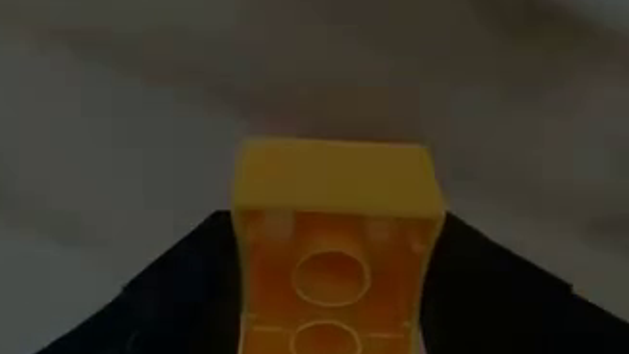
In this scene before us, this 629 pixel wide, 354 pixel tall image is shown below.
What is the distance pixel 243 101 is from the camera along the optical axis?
0.13 metres

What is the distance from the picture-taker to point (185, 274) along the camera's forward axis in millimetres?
79

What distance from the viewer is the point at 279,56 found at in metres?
0.12

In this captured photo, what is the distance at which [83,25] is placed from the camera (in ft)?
0.40

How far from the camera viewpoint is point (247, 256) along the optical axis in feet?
0.32

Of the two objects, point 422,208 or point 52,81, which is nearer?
point 422,208

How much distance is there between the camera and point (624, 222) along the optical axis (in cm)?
14.4

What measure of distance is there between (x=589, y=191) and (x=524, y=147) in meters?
0.02

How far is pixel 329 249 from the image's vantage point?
0.10 meters

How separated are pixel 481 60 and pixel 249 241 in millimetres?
62

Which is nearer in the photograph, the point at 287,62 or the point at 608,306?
the point at 287,62

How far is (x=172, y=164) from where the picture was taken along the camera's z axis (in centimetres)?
13.6

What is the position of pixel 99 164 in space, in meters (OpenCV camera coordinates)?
(-0.048, -0.003, 0.136)

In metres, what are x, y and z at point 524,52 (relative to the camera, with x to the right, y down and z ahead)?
(0.042, -0.025, 0.125)

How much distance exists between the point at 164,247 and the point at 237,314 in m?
0.06

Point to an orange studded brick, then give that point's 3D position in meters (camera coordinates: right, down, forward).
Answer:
(327, 308), at (0.002, 0.021, 0.102)

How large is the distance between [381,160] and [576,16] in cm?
5.2

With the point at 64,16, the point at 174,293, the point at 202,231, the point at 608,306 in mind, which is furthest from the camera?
the point at 608,306
